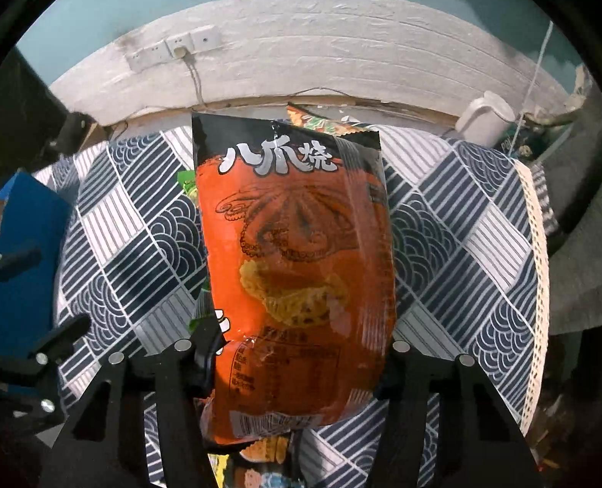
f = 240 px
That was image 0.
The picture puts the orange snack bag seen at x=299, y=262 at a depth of 73 mm.
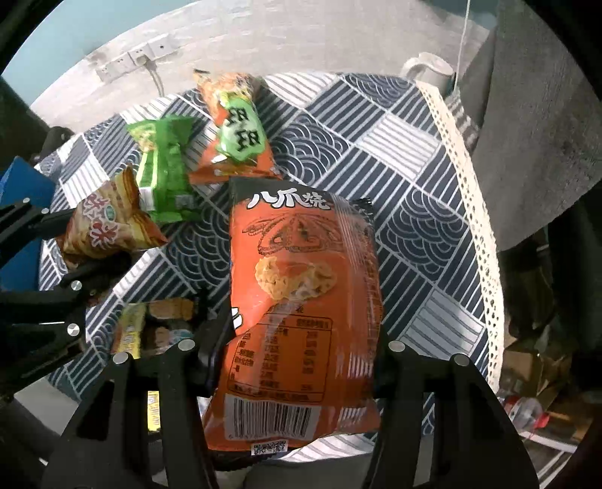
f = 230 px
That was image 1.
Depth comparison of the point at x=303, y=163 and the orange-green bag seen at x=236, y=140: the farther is the point at x=303, y=163.
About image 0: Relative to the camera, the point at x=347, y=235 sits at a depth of 80 mm.
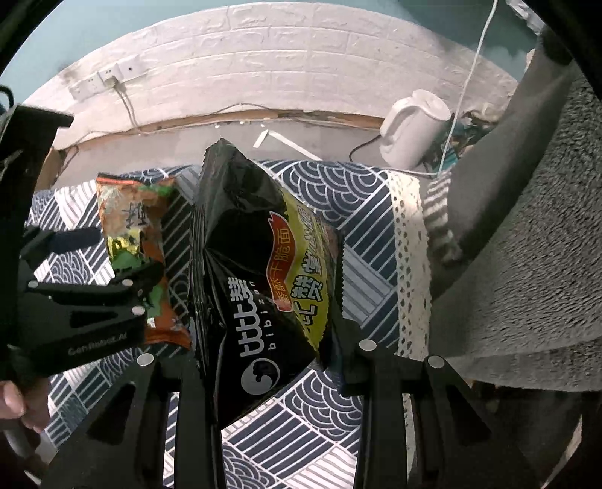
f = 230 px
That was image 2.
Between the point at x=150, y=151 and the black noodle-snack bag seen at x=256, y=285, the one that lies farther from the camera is the point at x=150, y=151.
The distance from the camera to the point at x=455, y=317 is 136 mm.
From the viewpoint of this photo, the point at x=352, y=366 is 71 mm away.
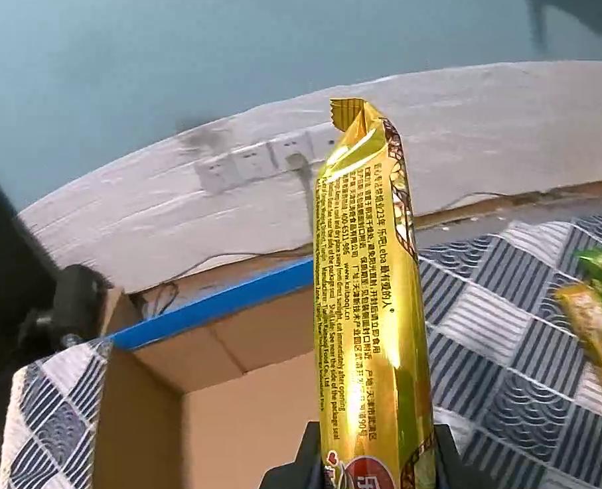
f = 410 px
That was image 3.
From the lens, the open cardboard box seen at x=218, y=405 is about 385 mm away.
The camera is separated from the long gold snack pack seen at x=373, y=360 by 93 mm.
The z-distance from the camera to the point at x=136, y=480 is 286 mm.
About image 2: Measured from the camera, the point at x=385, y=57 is 432 mm away.
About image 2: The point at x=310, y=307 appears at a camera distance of 91 mm.
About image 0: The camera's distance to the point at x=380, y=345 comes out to 79 mm.
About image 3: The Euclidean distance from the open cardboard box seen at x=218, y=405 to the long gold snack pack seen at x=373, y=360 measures 336 mm.
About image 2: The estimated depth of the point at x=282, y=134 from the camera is 678 mm.
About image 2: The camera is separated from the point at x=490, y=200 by 132 mm.
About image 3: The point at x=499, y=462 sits 251 mm from the camera.
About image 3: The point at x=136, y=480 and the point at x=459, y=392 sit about 290 mm from each other.
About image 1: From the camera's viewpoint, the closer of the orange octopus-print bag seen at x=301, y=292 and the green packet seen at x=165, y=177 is the orange octopus-print bag.
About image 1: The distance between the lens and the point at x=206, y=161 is 179 mm.
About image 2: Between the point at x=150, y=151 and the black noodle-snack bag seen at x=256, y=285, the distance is 822 mm.
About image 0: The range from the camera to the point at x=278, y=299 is 72 mm.
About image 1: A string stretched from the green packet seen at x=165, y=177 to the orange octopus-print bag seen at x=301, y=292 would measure 174 mm.
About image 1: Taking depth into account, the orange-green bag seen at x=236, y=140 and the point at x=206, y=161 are 31 mm apart.
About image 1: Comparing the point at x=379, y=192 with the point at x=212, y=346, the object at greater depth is the point at x=379, y=192.
